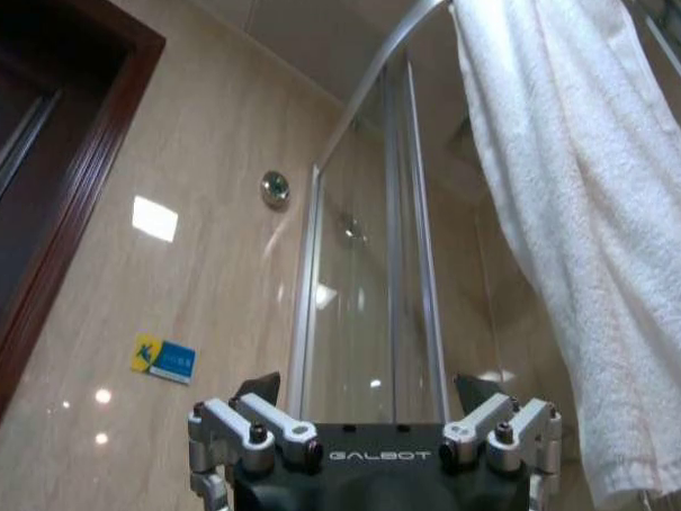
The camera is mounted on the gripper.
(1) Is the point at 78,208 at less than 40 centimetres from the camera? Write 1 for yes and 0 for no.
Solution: 0
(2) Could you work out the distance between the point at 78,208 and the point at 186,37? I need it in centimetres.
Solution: 58.6 centimetres
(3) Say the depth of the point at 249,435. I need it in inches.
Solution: 5.0 inches
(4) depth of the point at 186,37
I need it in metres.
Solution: 1.193 metres
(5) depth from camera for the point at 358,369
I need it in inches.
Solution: 29.1 inches
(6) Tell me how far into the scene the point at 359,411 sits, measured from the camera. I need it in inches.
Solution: 27.4 inches
